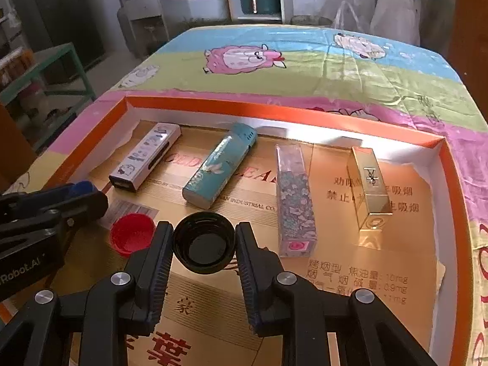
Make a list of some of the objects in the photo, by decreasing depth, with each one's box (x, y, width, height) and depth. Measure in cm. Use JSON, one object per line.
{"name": "white plastic bag", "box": [332, 0, 37, 33], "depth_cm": 87.8}
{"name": "red bottle cap", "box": [110, 213, 46, 44], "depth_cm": 16.0}
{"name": "floral lipstick tube", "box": [276, 144, 41, 113], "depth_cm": 12.8}

